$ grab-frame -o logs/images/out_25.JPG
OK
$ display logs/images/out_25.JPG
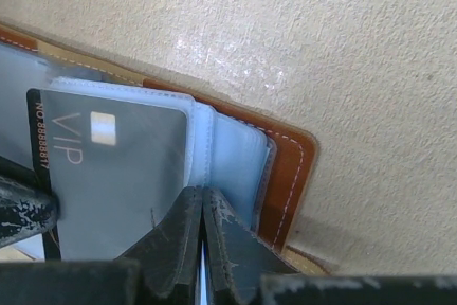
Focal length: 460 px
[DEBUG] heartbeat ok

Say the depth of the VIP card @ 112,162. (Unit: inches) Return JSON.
{"estimate_in": 6.0}
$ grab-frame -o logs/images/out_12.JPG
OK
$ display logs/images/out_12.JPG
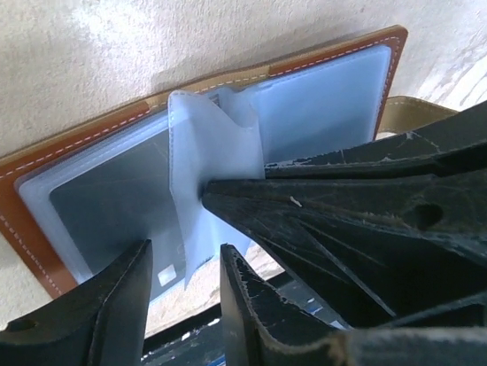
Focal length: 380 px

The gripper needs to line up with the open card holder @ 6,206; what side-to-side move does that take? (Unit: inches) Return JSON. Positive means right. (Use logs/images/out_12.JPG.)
{"right_in": -2.1}
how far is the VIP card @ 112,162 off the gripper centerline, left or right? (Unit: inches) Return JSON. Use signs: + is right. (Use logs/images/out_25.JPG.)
{"right_in": -1.2}
